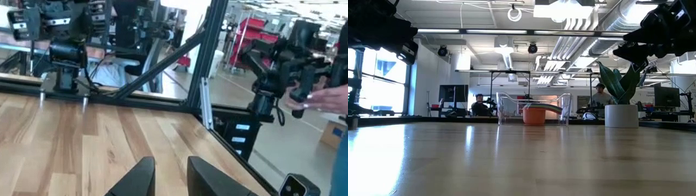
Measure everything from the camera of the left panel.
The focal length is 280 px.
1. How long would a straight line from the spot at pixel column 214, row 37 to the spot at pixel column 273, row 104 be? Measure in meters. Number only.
0.322
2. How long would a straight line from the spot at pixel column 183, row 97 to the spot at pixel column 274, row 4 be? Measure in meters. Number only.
3.988
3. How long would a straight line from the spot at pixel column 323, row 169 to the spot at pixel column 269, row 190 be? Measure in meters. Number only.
2.869
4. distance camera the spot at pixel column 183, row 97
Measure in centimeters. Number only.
88.8
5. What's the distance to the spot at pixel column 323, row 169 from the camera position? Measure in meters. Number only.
2.954
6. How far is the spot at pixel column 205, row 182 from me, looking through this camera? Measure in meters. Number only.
0.082
